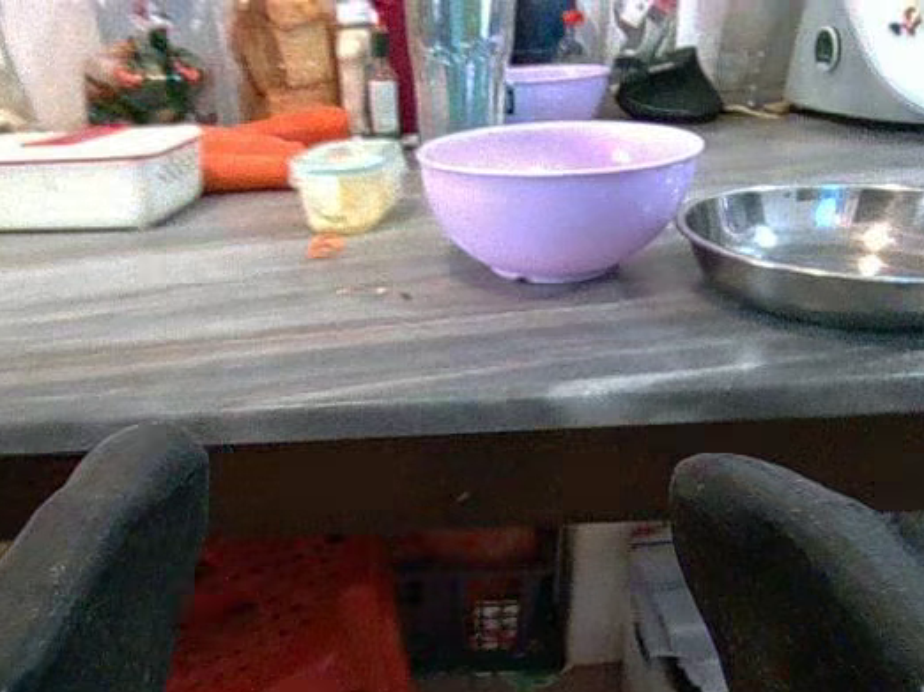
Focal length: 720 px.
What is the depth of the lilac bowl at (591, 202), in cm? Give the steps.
Physical span ≈ 12.0 cm
Edge pixels: (427, 202), (680, 202)
Span in pixels = 680 - 427 = 253 px
Distance = focal length × physical span / span in pixels = 720 × 12.0 / 253 = 34.2 cm
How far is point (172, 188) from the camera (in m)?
0.534
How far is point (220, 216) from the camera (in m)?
0.547
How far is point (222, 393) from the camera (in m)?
0.292
